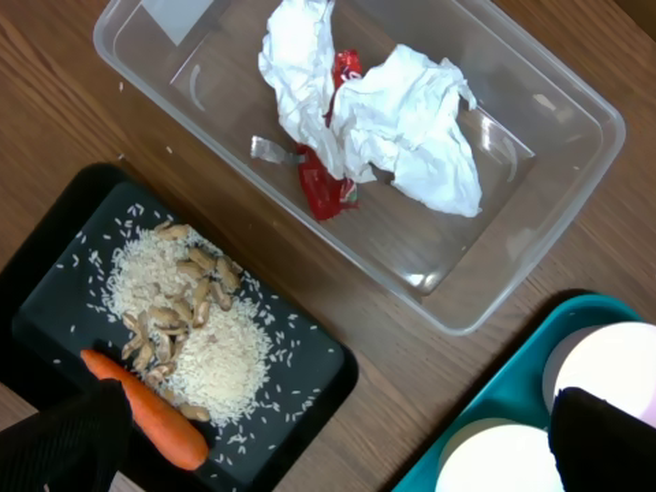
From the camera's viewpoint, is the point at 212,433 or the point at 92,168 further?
the point at 212,433

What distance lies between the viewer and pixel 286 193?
37.9 centimetres

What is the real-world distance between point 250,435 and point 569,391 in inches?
13.52

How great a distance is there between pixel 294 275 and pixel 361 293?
0.060 m

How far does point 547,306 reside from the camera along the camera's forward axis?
15.02 inches

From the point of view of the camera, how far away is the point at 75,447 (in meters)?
0.078

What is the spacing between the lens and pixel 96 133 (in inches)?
15.09

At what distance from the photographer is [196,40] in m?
0.372

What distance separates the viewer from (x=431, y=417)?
0.384 metres

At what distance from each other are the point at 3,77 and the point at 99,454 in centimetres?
42.0

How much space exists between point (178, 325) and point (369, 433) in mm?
189

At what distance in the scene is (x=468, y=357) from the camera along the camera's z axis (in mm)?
383

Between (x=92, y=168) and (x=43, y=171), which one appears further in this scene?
(x=43, y=171)

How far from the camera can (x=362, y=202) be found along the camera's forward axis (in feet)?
1.249

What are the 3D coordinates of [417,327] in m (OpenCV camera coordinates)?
(0.078, 0.071, 0.383)

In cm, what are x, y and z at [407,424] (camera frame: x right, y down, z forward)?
(7.0, 15.6, 38.5)

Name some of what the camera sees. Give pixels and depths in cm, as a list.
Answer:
- black tray (14, 315): 38.1 cm
